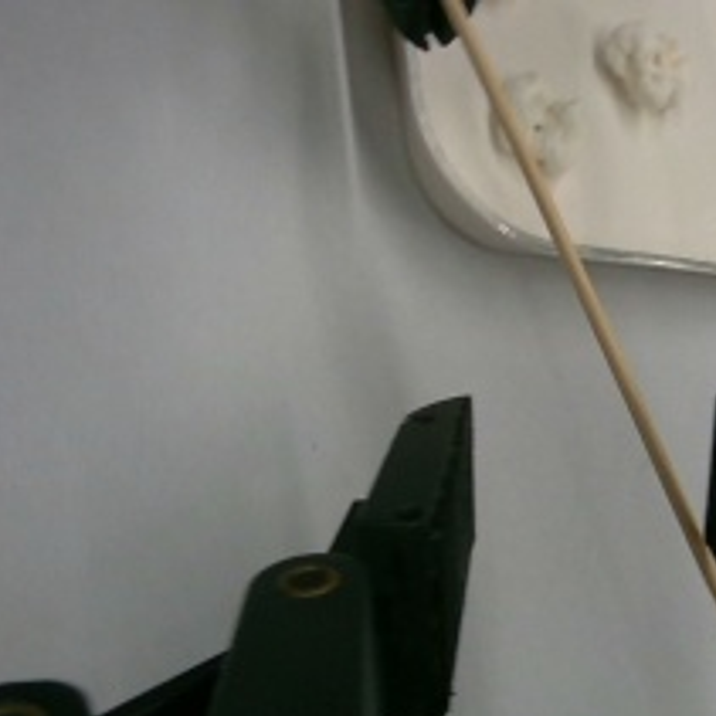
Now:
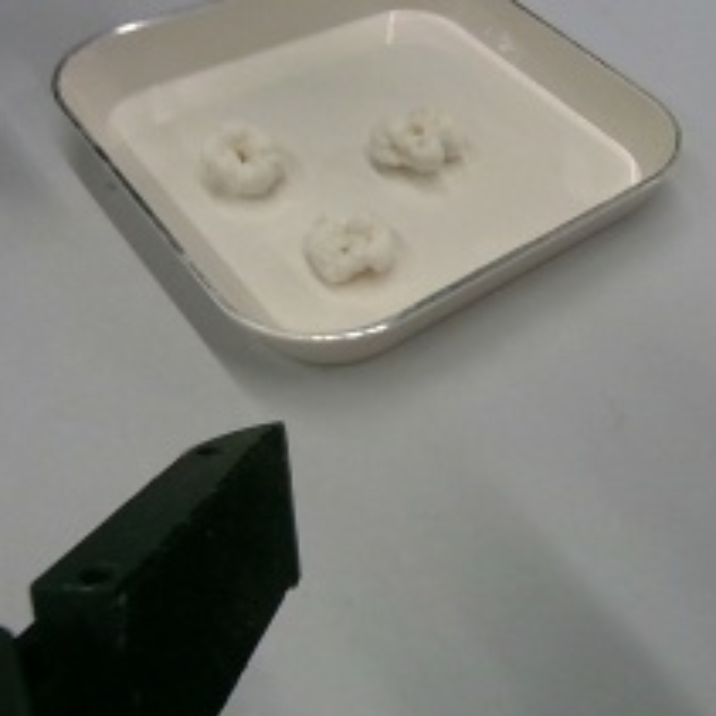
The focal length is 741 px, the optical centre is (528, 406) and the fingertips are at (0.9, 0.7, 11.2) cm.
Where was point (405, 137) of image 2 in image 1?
[647, 60]
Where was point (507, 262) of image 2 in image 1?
[652, 261]
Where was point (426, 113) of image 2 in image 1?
[672, 48]
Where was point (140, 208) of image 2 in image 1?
out of view
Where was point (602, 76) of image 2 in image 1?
out of view
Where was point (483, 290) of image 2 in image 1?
[616, 263]
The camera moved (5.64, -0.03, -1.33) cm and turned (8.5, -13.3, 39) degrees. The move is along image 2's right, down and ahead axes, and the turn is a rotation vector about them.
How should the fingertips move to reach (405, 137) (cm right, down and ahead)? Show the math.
Same point in image 1: (647, 60)
Lens distortion: small
Corrected for the turn = (647, 60) rotated by (-8.5, 13.3, -39) degrees = (599, 119)
Parallax in x = 599 − 405 = 194 px
Pixels from centre = 599 − 528 = 71 px
Depth = (focal length × move right − pixels from centre × move ahead) / parallax = (741 × 5.64 − 71 × (-1.33)) / 194 = (4179.24 − (-94.43)) / 194 = 4273.67 / 194 = 22.0 cm
Right of the camera = (x − centre x) × depth / focal length = (405 − 528) × 22.0 / 741 = -3.7 cm
Down from the camera = (y − centre y) × depth / focal length = (137 − 406) × 22.0 / 741 = -8.0 cm
From the fingertips = (right, down, depth) − fingertips = (-3.7, -8.0, 22.0) − (0.9, 0.7, 11.2) = (-4.6, -8.7, 10.8) cm
Between the fingers? no
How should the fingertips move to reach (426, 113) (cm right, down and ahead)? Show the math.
Same point in image 1: (672, 48)
Lens distortion: small
Corrected for the turn = (672, 48) rotated by (-8.5, 13.3, -39) degrees = (610, 94)
Parallax in x = 610 − 426 = 184 px
Pixels from centre = 610 − 528 = 82 px
Depth = (focal length × move right − pixels from centre × move ahead) / parallax = (741 × 5.64 − 82 × (-1.33)) / 184 = (4179.24 − (-109.06)) / 184 = 4288.3 / 184 = 23.3 cm
Right of the camera = (x − centre x) × depth / focal length = (426 − 528) × 23.3 / 741 = -3.2 cm
Down from the camera = (y − centre y) × depth / focal length = (113 − 406) × 23.3 / 741 = -9.2 cm
From the fingertips = (right, down, depth) − fingertips = (-3.2, -9.2, 23.3) − (0.9, 0.7, 11.2) = (-4.1, -9.9, 12.1) cm
Between the fingers? no
